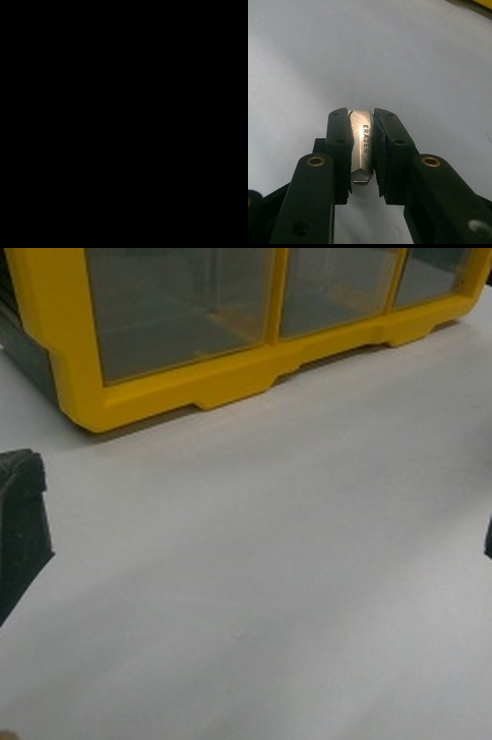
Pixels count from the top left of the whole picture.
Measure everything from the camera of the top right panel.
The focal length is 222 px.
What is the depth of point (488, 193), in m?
0.11
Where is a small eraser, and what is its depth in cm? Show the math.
Position in the image: (362, 145)
Edges: (360, 110), (360, 183)
Size in the image = 183 - 110 = 73 px
Physical size ≈ 3.2 cm
Distance from the camera = focal length × physical size / size in the image = 222 × 3.2 / 73 = 9.7 cm
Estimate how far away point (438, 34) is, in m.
0.17
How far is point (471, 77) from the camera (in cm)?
14.5
